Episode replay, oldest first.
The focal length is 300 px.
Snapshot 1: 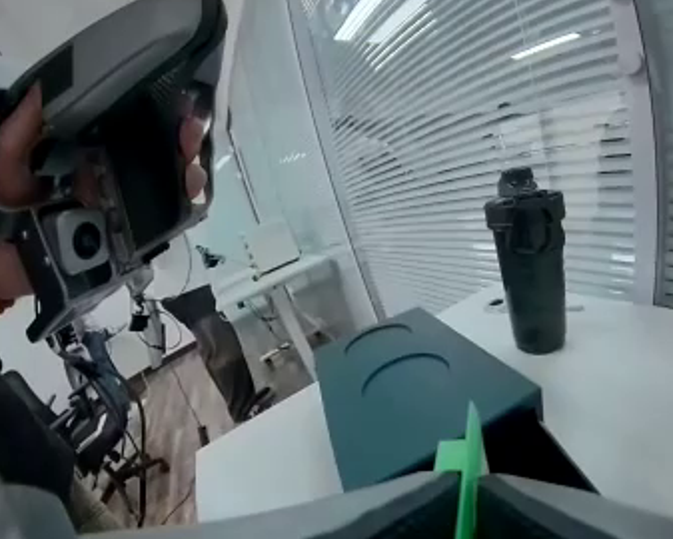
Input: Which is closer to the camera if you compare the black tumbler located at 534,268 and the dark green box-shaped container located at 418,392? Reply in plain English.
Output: The dark green box-shaped container is closer.
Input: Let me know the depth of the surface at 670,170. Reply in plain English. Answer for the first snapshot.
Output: Roughly 228 mm.
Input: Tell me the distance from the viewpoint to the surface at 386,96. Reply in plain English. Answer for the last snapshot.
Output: Roughly 778 mm from the viewpoint.
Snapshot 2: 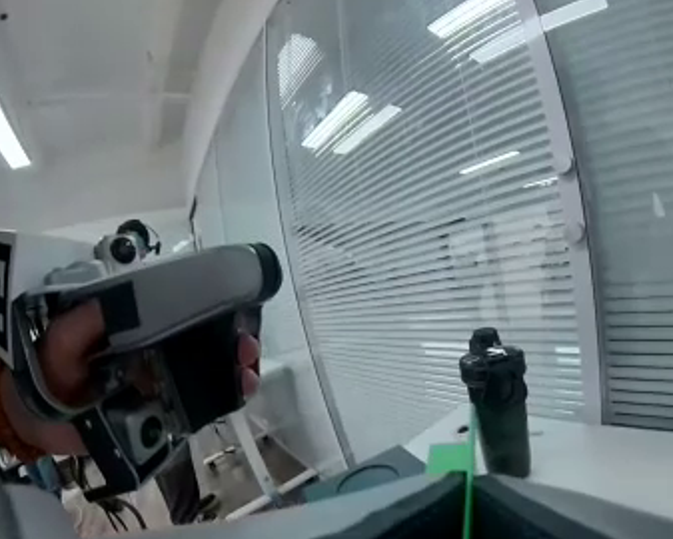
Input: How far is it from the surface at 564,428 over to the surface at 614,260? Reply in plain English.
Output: Roughly 306 mm in a straight line.
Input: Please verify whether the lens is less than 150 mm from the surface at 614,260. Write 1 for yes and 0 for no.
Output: 0
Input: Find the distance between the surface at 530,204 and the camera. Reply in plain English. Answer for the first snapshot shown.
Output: It's 251 mm away.
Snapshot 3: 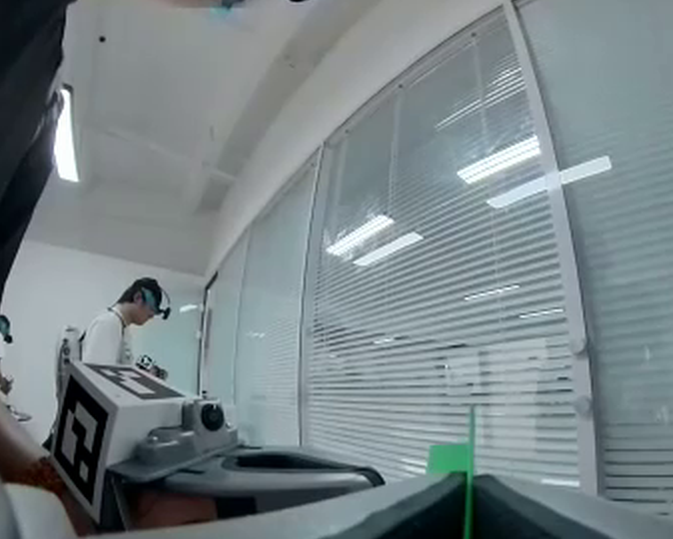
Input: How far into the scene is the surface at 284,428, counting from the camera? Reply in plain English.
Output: Roughly 1371 mm.
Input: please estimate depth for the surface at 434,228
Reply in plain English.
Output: Maybe 820 mm.
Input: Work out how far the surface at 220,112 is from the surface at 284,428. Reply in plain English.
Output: About 2805 mm.
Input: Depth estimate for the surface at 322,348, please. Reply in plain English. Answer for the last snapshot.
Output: It's 1198 mm away.
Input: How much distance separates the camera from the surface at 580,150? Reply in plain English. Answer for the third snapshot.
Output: Roughly 495 mm from the viewpoint.
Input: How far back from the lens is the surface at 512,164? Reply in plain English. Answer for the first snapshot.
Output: 482 mm, roughly.
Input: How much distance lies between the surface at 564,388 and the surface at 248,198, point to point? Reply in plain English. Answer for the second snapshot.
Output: ~1712 mm
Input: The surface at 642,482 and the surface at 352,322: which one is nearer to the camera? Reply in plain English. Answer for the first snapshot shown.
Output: Looks like the surface at 642,482.
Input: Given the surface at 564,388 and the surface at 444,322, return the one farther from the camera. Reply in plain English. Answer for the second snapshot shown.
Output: The surface at 444,322, by depth.
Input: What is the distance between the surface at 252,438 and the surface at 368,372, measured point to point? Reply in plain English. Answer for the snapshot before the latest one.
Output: 1128 mm
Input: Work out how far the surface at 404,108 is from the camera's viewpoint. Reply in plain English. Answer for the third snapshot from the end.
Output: I'd say 726 mm.
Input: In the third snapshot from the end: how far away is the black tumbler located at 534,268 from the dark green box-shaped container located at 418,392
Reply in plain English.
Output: Somewhere around 182 mm.
